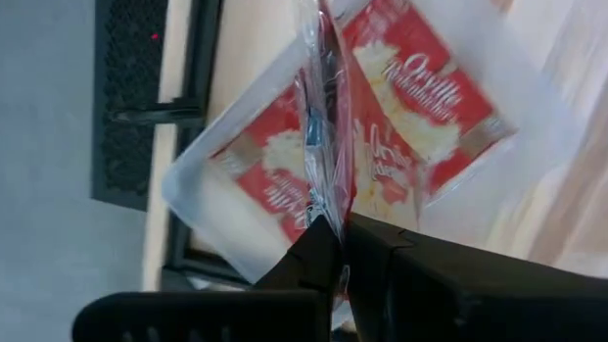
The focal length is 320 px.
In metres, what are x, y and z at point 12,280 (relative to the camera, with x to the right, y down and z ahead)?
(-1.242, 0.467, 1.340)

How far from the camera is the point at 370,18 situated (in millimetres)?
286

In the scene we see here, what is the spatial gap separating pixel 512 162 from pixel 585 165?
59 millimetres

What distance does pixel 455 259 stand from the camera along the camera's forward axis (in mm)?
60

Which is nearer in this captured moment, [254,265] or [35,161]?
[254,265]

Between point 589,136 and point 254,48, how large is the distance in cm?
30.9

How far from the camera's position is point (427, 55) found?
0.283 m

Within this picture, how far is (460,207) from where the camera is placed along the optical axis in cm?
29.8

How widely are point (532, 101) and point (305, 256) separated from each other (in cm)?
29.3

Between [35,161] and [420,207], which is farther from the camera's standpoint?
[35,161]

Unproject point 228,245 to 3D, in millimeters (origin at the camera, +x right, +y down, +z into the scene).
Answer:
(-81, 80, 342)

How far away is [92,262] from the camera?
1245 millimetres

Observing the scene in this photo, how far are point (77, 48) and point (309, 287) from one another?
137.5cm

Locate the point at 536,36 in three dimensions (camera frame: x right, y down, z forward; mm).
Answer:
(197, -114, 265)

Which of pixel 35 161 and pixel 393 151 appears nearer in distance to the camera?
pixel 393 151

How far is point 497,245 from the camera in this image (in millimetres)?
298

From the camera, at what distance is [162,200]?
343 mm

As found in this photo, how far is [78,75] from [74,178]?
383 millimetres

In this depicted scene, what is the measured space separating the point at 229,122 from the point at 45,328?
1.627 meters

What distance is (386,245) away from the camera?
68mm

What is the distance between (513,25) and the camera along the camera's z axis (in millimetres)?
267
